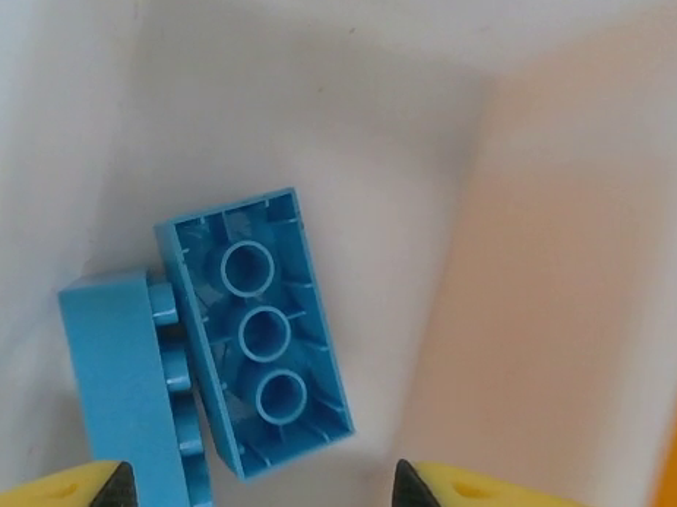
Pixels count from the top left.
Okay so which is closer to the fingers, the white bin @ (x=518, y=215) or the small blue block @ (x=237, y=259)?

The small blue block

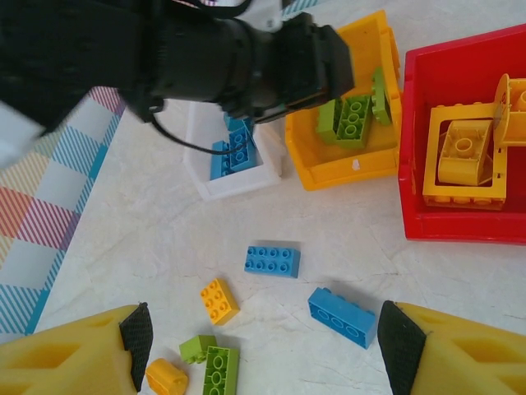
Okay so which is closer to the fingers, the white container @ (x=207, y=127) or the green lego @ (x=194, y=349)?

The green lego

